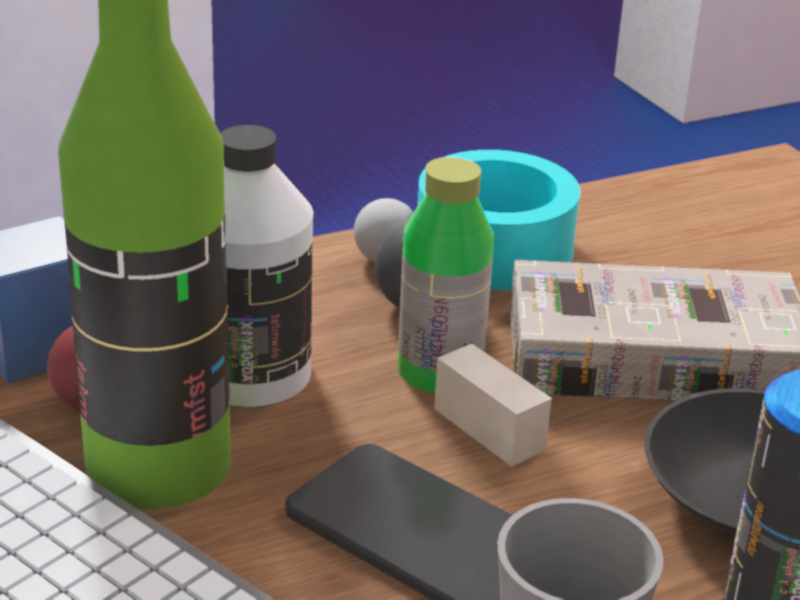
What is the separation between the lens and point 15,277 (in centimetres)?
82.5

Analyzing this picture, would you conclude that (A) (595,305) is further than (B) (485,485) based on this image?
Yes

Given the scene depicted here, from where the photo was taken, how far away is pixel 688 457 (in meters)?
0.811

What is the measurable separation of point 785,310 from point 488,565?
0.270 meters

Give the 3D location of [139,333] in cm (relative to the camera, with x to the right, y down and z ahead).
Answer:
(-12.3, 1.6, 71.2)

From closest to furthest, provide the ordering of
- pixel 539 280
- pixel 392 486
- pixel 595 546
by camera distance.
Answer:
pixel 595 546
pixel 392 486
pixel 539 280

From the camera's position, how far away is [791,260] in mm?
1014

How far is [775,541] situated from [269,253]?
0.302m

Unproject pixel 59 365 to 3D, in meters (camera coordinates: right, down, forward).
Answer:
(-0.182, 0.035, 0.809)

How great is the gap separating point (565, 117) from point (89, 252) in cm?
202.9

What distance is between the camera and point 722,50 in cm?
260.6

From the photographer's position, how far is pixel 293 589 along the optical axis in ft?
2.366

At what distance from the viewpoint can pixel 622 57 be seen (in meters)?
2.777

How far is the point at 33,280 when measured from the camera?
0.833 metres

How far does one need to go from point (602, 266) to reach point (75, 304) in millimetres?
342

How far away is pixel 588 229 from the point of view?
104.0cm

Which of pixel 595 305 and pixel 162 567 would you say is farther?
pixel 595 305
